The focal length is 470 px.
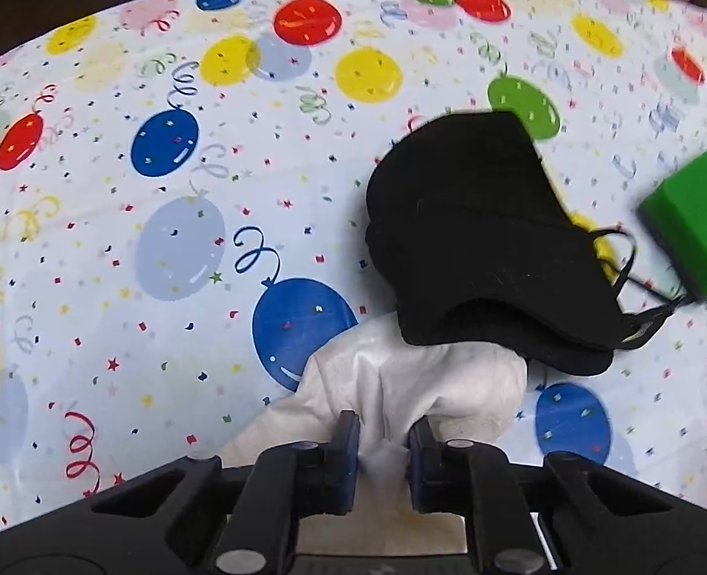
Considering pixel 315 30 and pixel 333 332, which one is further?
pixel 315 30

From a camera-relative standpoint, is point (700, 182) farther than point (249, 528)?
Yes

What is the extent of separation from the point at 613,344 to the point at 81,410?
232 millimetres

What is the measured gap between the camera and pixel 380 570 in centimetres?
5.7

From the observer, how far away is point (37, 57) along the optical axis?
257 millimetres

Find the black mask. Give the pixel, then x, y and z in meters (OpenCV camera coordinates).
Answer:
[481, 242], at (0.050, -0.018, 0.182)

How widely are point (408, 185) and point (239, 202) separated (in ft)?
0.264

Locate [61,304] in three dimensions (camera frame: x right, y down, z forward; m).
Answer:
(-0.140, 0.006, 0.197)

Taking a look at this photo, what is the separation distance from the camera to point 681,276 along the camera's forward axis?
216 mm

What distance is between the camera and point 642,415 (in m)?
0.191

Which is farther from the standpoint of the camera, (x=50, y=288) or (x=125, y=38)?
(x=125, y=38)

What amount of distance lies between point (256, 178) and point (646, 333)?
0.208m

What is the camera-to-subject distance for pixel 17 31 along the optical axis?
51.17 inches

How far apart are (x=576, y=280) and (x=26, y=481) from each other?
26.2 cm

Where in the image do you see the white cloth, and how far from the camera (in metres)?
[418,388], 0.151 metres

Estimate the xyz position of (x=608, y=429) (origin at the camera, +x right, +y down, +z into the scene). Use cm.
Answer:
(11.6, 6.4, 18.9)

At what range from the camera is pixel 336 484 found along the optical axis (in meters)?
0.097

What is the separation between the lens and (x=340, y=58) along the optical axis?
257mm

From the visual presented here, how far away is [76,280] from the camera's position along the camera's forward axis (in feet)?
0.660
